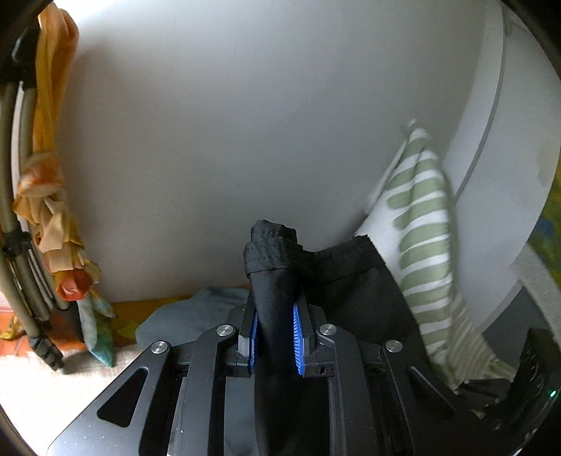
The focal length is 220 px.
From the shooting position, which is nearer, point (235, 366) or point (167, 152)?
point (235, 366)

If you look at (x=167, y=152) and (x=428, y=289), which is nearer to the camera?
(x=167, y=152)

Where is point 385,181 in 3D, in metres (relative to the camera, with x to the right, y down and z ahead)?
(0.230, -0.109, 0.410)

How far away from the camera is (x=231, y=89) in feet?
0.460

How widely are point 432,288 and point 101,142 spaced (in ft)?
1.653

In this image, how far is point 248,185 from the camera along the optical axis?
8.66 inches

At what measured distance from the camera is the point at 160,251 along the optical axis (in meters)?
0.204

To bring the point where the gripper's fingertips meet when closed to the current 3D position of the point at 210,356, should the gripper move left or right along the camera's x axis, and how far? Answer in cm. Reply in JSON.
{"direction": "left", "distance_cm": 2.2}

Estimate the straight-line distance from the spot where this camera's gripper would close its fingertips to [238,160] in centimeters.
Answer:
12.5

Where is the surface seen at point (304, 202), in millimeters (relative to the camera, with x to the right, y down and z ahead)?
(37, -42, 296)

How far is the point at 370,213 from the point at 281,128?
0.319 metres

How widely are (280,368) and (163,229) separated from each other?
0.167 meters

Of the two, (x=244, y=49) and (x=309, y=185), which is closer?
(x=244, y=49)

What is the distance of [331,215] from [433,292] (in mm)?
252

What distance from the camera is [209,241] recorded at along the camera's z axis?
23.7 centimetres

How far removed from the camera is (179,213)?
0.190m

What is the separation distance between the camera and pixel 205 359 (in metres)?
0.061

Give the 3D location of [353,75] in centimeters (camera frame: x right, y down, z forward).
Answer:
(8.8, -18.2, 19.1)

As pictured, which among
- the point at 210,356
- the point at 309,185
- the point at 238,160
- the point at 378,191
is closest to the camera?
the point at 210,356

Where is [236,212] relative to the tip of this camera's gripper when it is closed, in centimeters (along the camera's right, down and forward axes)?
(-4.5, -5.7, 10.5)

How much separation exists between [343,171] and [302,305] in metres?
0.254

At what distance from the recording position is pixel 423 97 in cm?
31.6

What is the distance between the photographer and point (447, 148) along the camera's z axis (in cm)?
64.1

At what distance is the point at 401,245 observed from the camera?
0.371m

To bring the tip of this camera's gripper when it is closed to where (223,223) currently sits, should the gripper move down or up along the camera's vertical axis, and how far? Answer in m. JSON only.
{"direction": "up", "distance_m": 0.046}

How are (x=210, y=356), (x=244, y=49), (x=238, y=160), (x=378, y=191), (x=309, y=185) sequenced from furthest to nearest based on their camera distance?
(x=378, y=191) → (x=309, y=185) → (x=238, y=160) → (x=244, y=49) → (x=210, y=356)

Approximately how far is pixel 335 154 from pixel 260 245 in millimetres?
211
